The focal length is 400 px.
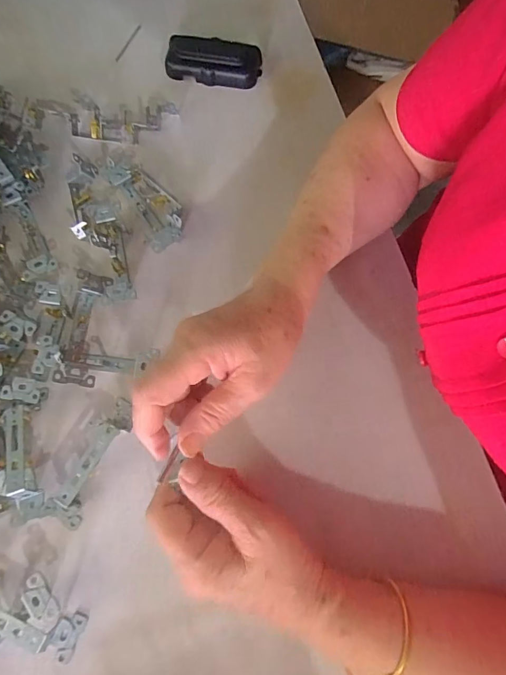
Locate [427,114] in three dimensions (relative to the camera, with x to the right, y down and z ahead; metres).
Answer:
(0.134, -0.171, 0.289)

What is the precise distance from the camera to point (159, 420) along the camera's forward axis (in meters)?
0.258

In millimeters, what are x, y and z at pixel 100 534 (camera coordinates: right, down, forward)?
(-125, 161, 345)

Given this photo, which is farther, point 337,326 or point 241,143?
point 241,143

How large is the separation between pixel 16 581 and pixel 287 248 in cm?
34.0

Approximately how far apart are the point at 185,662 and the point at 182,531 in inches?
5.43

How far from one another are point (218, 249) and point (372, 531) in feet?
0.940

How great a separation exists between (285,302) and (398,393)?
0.156 m

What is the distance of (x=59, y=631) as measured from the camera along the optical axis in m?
0.329

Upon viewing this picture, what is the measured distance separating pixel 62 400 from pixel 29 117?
29.8 centimetres

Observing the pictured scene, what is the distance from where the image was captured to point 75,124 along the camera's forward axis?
0.408 m

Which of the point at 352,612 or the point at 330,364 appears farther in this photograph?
the point at 330,364

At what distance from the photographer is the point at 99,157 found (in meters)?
0.426

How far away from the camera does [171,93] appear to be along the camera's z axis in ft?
1.441

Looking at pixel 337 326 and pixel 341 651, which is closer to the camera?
pixel 341 651

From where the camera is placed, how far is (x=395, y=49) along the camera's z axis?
3.916 feet

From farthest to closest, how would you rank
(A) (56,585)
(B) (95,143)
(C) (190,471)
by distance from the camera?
(B) (95,143) → (A) (56,585) → (C) (190,471)

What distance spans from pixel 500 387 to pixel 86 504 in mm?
325

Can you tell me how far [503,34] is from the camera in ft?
0.687

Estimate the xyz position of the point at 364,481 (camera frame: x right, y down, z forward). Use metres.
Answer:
(0.096, 0.122, 0.349)

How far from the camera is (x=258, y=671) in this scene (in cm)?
32.7

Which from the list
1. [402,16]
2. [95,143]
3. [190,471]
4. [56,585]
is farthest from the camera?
[402,16]

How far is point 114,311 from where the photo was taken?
38.1cm
